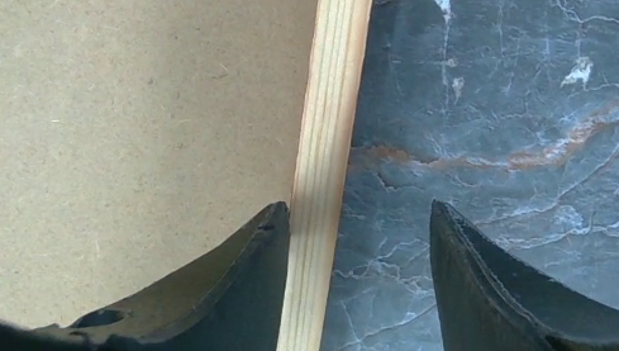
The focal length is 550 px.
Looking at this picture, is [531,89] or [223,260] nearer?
[223,260]

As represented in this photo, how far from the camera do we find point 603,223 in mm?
173

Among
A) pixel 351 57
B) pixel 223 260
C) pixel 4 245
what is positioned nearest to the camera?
pixel 223 260

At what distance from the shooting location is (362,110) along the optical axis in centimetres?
16.5

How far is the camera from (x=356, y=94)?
153mm

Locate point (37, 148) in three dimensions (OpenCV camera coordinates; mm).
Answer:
(-79, -8, 168)

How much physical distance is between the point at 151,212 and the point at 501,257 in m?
0.110

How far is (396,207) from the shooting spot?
0.173 m

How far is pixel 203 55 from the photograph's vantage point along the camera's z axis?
0.159m

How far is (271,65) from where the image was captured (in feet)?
0.522

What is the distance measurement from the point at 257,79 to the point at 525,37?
0.081 m

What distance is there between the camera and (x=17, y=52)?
16.2 cm

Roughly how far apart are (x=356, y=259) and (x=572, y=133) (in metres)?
0.080

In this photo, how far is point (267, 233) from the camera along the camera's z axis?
11.8 cm

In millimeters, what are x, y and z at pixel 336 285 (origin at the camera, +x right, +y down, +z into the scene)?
(9, 36, 181)

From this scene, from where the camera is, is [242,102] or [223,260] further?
[242,102]

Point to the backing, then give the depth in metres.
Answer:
(57, 34), 0.160 metres
